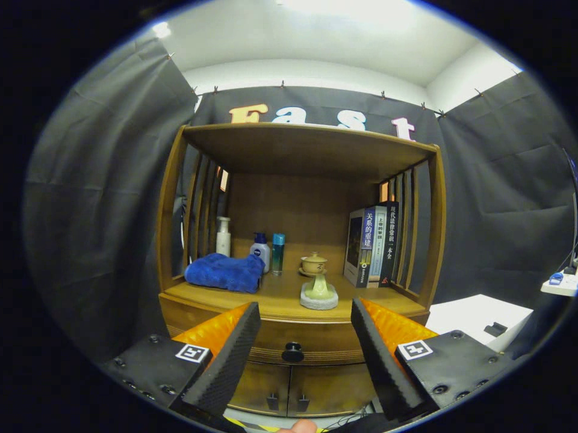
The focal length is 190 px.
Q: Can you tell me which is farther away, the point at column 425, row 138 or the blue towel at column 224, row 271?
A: The point at column 425, row 138
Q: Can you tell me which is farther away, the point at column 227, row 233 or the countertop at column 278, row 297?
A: The point at column 227, row 233
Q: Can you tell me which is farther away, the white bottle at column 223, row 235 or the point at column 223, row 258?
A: The white bottle at column 223, row 235
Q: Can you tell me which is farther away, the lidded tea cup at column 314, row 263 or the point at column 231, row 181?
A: The point at column 231, row 181
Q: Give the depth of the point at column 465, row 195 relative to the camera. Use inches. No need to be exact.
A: Roughly 36in
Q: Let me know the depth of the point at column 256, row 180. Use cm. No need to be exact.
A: Roughly 72cm
